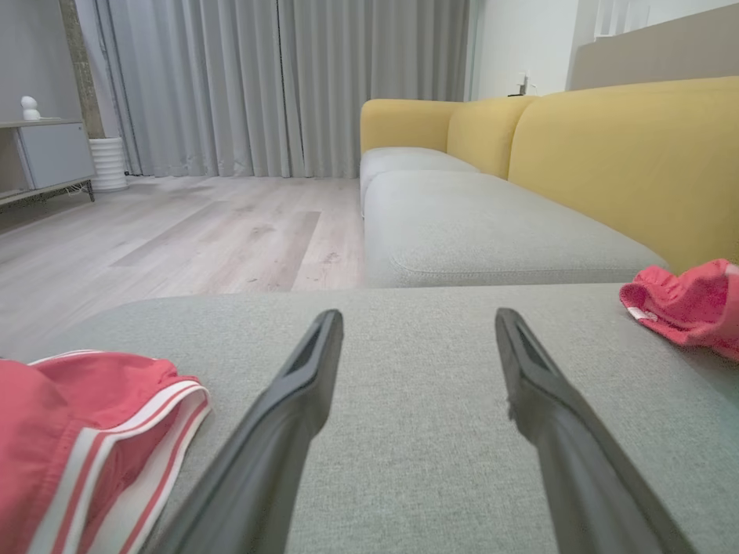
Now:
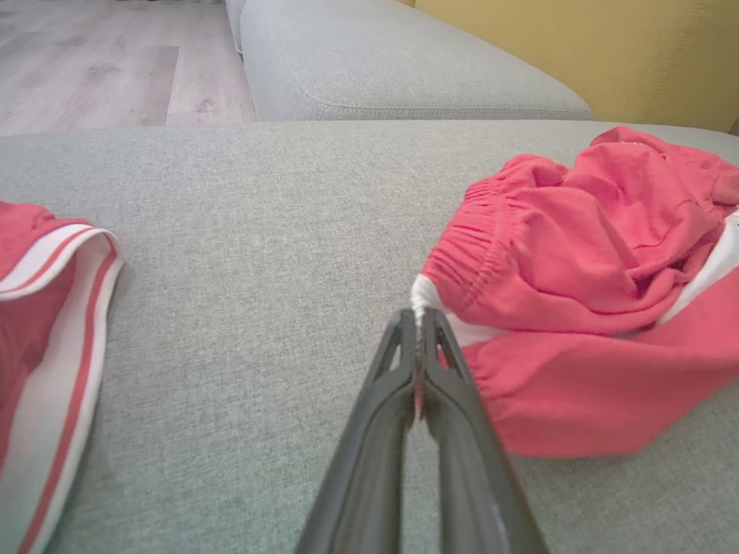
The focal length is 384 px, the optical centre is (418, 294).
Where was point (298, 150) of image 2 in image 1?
[363, 319]
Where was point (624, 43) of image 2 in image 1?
[695, 206]
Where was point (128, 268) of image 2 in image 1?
[211, 414]
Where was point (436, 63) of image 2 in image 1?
[508, 232]
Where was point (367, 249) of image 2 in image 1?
[387, 414]
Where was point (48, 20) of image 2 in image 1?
[234, 193]
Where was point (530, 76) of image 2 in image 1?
[602, 237]
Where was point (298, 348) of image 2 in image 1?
[305, 498]
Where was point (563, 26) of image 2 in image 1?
[636, 192]
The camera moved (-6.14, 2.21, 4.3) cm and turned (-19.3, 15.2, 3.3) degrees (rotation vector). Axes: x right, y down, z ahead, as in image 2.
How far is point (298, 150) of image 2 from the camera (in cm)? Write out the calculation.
Same point in image 1: (363, 319)
Lens distortion: small
With the camera's turn undone = (363, 319) rotated by (19.3, -15.2, -3.3) degrees = (245, 190)
Disparity in x = 245 - 298 = -53 px
Pixels from centre = 245 - 418 = -173 px
Depth = (focal length · move right - pixels from centre · move ahead) / disparity = (384 · (-6.14) - (-173) · 4.3) / (-53) = (-2357.76 - (-743.9)) / (-53) = -1613.86 / (-53) = 30.5 cm
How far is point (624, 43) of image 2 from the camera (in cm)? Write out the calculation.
Same point in image 1: (695, 206)
Lens distortion: too large to triangulate
Depth ≈ 68.3 cm
